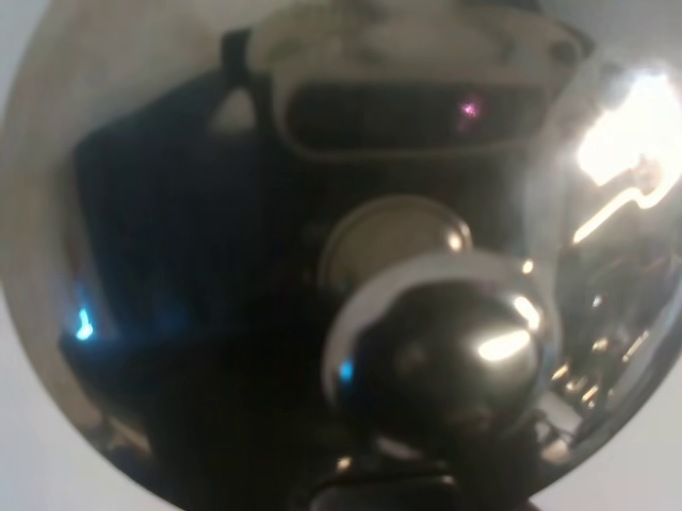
What is the depth value of the point at <78, 478>, in m?
Answer: Approximately 0.254 m.
Camera-to-point at <77, 454> range, in m?
Answer: Its depth is about 0.249 m.
What's the range from the camera to the point at <20, 388>, in m?
Answer: 0.236 m or so.
